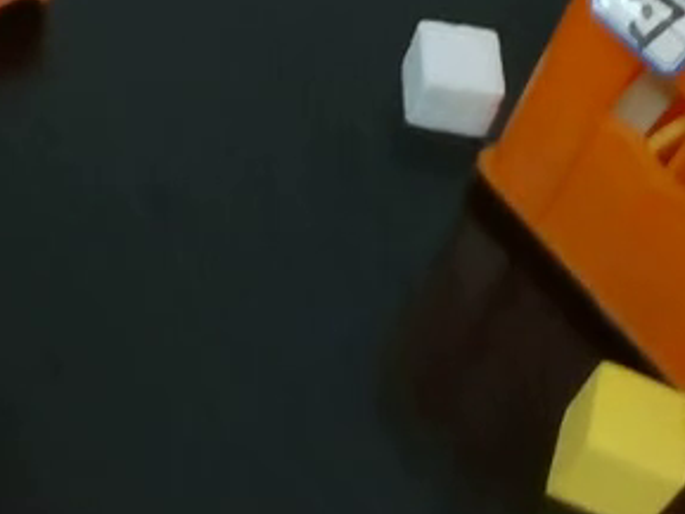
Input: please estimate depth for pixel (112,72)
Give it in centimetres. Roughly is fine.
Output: around 55 cm
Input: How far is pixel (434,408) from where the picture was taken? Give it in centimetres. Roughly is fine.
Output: around 50 cm
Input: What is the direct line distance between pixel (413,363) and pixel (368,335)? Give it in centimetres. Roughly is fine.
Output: around 2 cm
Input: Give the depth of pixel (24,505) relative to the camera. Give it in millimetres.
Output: around 436 mm
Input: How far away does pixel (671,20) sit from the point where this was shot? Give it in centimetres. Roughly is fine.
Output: around 45 cm
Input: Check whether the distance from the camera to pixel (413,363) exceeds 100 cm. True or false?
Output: false
